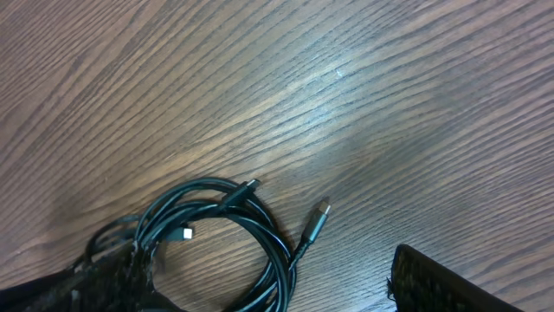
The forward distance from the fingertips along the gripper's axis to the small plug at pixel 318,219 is 0.095m.
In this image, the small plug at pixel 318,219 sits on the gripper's right.
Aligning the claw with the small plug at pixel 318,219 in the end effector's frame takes 0.031m right and 0.057m down.
